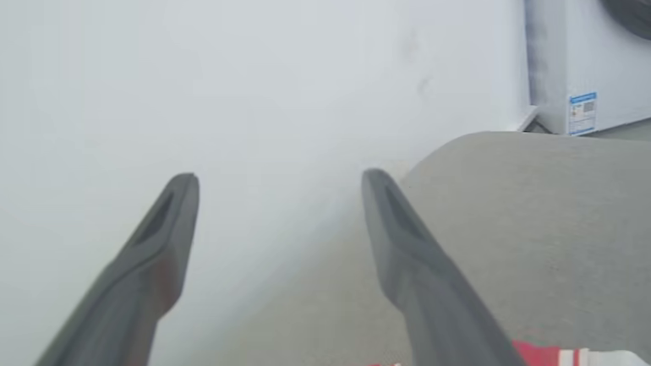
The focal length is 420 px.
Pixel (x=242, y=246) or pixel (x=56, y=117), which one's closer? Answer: pixel (x=56, y=117)
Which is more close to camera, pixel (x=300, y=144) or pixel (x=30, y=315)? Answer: pixel (x=30, y=315)
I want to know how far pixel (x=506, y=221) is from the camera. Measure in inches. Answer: roughly 17.8 inches
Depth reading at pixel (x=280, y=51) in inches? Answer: roughly 22.4 inches
